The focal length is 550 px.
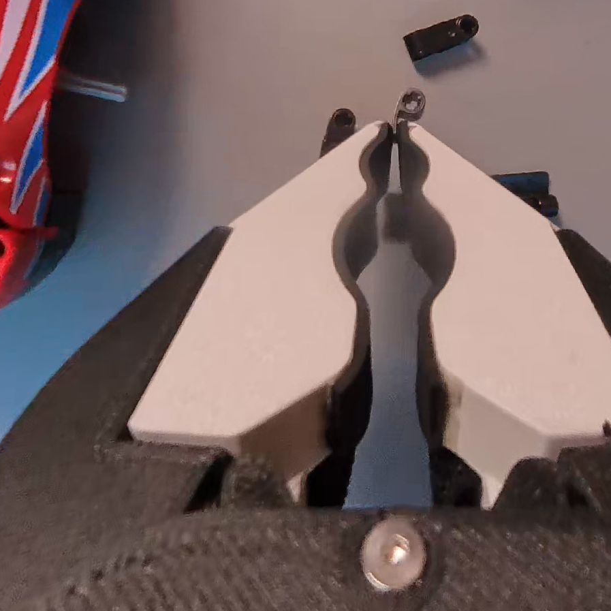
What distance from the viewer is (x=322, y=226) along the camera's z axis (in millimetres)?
97

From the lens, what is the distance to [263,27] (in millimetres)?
154

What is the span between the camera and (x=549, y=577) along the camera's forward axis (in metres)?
0.053

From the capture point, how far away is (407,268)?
0.172 m

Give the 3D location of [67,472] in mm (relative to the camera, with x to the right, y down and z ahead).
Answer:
(-25, 16, 71)

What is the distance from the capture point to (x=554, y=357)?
7.3 centimetres

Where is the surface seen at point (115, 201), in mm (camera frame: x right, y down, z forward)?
(-52, -32, 163)

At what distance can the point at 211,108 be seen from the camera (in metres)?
0.159

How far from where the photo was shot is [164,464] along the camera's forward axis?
0.070 metres

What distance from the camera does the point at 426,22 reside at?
0.155 meters

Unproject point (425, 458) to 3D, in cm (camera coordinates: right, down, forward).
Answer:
(4.0, 4.5, 18.5)

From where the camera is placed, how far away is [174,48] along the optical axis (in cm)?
15.4
